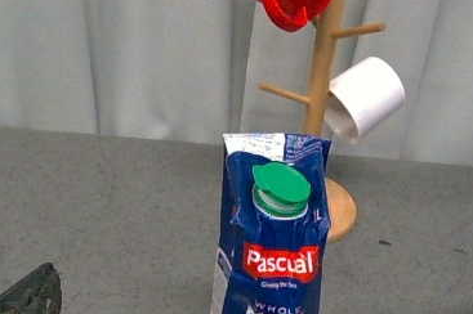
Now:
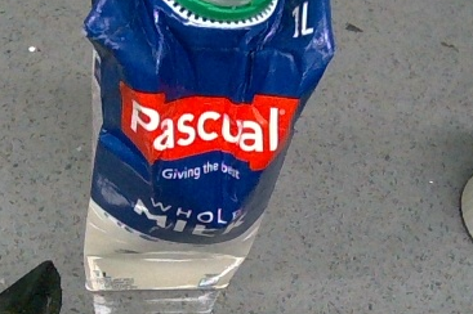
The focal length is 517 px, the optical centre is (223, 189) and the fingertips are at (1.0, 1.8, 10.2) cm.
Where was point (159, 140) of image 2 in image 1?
[259, 267]
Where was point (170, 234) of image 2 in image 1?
out of view
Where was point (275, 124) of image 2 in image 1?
[310, 258]
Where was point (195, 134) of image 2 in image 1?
[275, 267]
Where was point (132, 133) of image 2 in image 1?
[247, 266]
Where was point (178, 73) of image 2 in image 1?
[267, 239]
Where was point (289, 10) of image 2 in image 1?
[312, 212]
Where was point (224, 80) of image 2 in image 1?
[286, 241]
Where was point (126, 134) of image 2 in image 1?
[245, 269]
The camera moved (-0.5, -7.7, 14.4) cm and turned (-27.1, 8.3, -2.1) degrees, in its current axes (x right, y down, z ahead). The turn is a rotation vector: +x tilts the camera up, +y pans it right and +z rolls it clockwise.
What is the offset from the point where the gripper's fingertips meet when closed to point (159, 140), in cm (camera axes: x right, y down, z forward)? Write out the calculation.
In image 1: (259, 267)
Lens distortion: small
Without the rotation = (259, 267) rotated by (27.1, -8.3, 2.1) degrees = (184, 15)
Disparity in y = 15 - 140 = -125 px
Pixels from centre = 15 - 189 = -174 px
Depth = (focal length * move down - pixels from centre * move ahead) / disparity = (517 * (-7.7) - (-174) * 14.4) / (-125) = (-3980.9 - (-2505.6)) / (-125) = -1475.3 / (-125) = 11.8 cm
Right of the camera = (x - centre x) * depth / focal length = (159 - 223) * 11.8 / 517 = -1.5 cm
Down from the camera = (y - centre y) * depth / focal length = (140 - 189) * 11.8 / 517 = -1.1 cm
Offset = (right, down, depth) - fingertips = (-1.5, -1.1, 11.8) - (1.0, 1.8, 10.2) = (-2.5, -2.9, 1.6) cm
Between the fingers? no
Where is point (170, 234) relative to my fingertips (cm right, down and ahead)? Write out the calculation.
In image 1: out of view, so can't triangulate
Estimated depth ≈ 15.7 cm
Right of the camera = (x - centre x) * depth / focal length = (170 - 223) * 15.7 / 517 = -1.6 cm
Down from the camera = (y - centre y) * depth / focal length = (234 - 189) * 15.7 / 517 = 1.4 cm
Offset = (right, down, depth) - fingertips = (-1.6, 1.4, 15.7) - (1.0, 1.8, 10.2) = (-2.6, -0.4, 5.5) cm
Between the fingers? no
